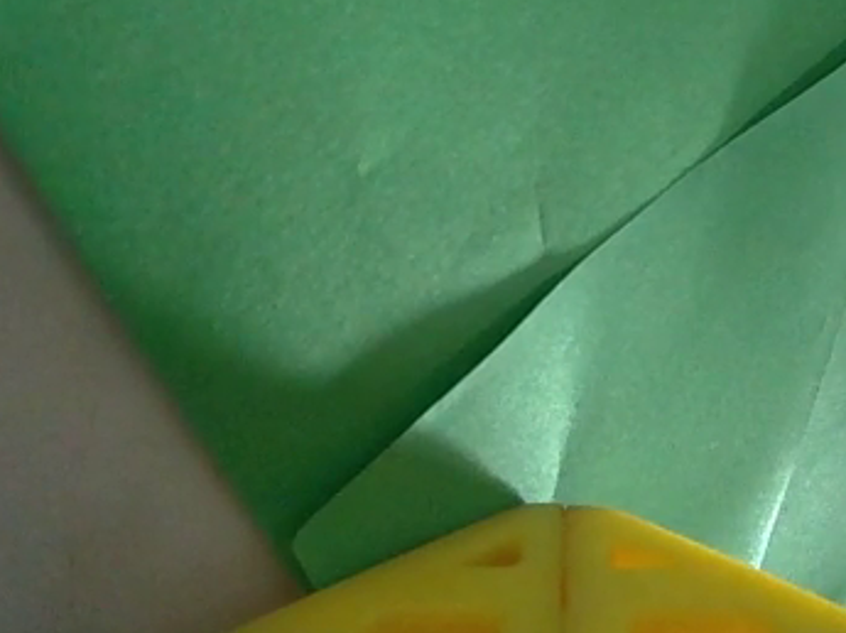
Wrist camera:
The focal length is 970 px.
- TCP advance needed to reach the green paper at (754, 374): 2 centimetres
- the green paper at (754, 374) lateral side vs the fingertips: right
